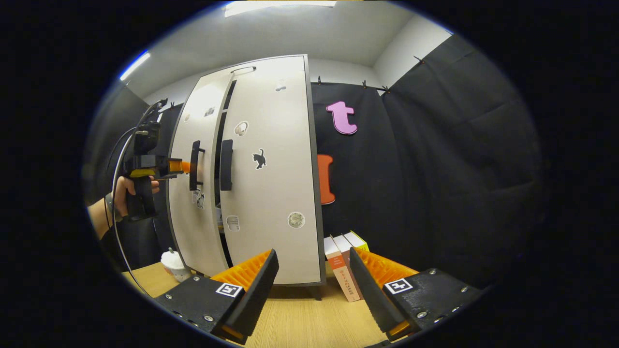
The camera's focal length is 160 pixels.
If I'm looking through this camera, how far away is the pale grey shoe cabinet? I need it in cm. 38.5 centimeters.
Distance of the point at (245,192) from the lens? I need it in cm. 36.4 centimeters.
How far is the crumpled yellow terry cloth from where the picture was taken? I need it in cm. No crumpled yellow terry cloth in view, so I can't say.
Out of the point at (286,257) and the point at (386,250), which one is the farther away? The point at (386,250).
